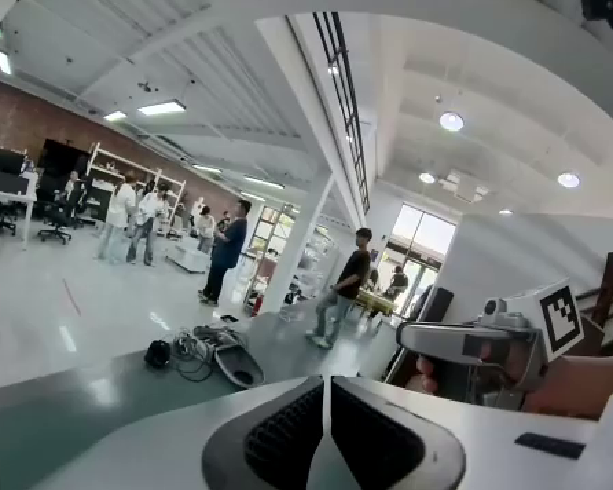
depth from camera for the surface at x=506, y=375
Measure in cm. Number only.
12.4

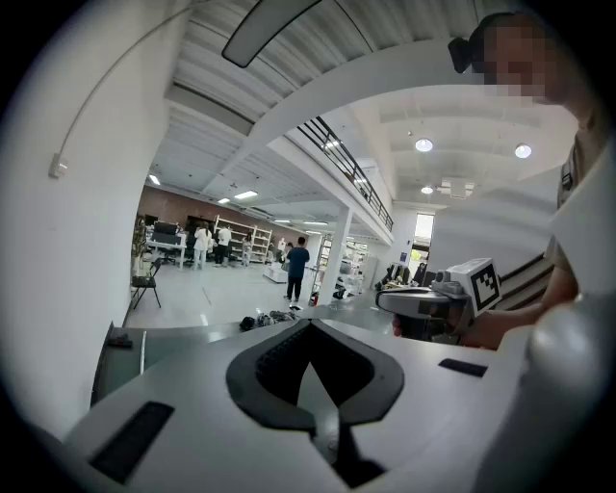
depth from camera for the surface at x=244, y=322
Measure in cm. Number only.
175.9

